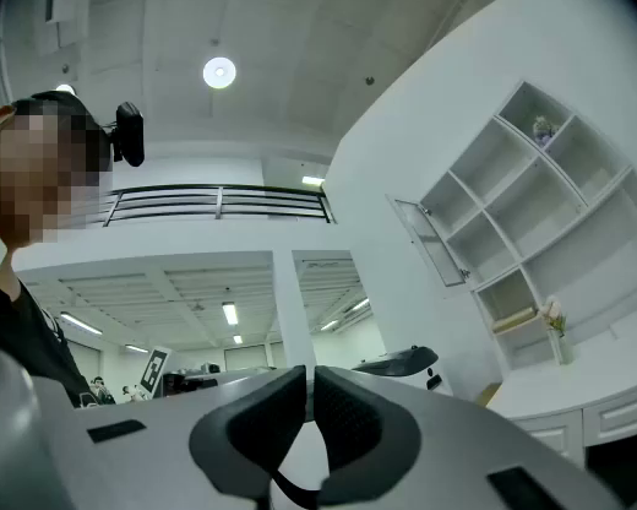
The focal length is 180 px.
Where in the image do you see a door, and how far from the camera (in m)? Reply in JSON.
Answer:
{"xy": [429, 242], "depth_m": 0.917}

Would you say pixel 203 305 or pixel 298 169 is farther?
pixel 298 169

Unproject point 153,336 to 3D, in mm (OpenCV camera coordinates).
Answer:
(-4364, 2074, 3571)

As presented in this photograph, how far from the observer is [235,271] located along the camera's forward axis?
2.57m

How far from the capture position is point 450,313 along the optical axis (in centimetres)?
116.2

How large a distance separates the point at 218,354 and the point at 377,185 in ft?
22.60

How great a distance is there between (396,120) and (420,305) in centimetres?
174.7

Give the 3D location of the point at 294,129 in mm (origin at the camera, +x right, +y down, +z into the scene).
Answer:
(-522, -2927, 3895)

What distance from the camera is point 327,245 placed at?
90.16 inches

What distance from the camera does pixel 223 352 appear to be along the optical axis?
18.211ft

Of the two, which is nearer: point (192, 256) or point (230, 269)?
point (192, 256)

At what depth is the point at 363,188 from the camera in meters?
2.11

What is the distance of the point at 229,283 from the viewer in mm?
2772

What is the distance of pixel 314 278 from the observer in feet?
10.52

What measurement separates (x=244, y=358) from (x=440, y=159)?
7.40 meters

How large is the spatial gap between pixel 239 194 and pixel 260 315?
276.6 cm

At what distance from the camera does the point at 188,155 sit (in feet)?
10.06

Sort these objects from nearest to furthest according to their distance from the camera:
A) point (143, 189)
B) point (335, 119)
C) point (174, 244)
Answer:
point (174, 244) < point (143, 189) < point (335, 119)
